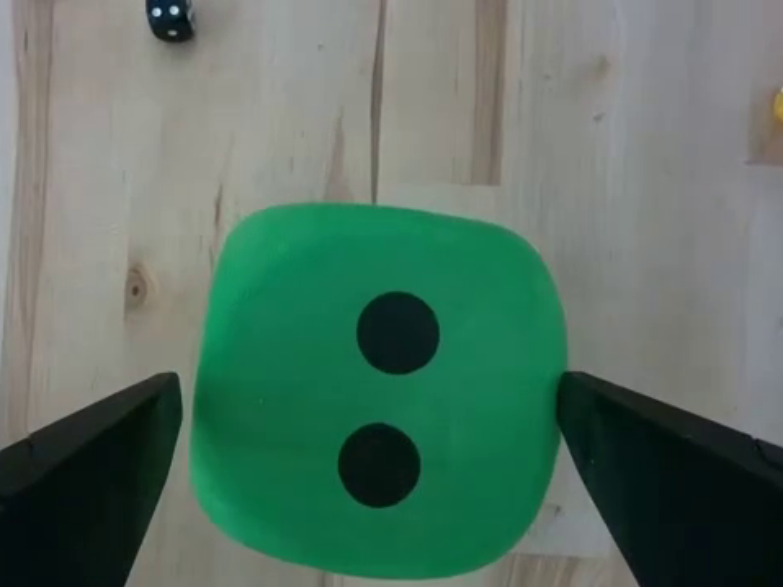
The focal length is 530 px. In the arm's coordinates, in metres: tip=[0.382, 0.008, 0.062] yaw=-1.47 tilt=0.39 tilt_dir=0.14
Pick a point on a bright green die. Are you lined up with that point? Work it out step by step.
Bright green die: at (378, 407)
Spot straight below the gripper: (372, 391)
Gap right in the image ~ 0.001 m
Gap up in the image ~ -0.003 m
Image right, in the arm's axes = (cos(yaw), sin(yaw)) = (cos(-1.47), sin(-1.47)) = (0.101, -0.995)
Image up, in the arm's axes = (-sin(yaw), cos(yaw)) = (0.995, 0.101)
Move = gap right * image right + gap up * image up = 0.001 * (0.101, -0.995) + (-0.003) * (0.995, 0.101) = (-0.003, -0.001) m
Target = tip + move = (0.382, 0.008) + (-0.003, -0.001) = (0.379, 0.007) m
Distance to move = sqrt((-0.003)**2 + (-0.001)**2) = 0.003 m
Lined up (within 0.02 m)? 0.003 < 0.02, so yes
